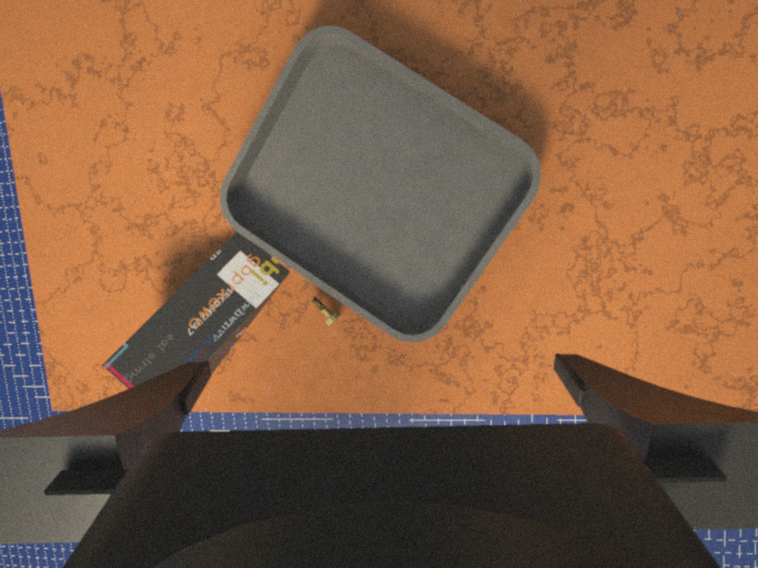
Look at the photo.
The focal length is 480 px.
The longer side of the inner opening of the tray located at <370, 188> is 0.166 meters.
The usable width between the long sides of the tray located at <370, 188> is 0.136 meters.
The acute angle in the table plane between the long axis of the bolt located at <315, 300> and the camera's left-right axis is 44 degrees.
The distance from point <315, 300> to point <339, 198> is 0.073 meters.
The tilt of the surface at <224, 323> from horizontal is 28 degrees.
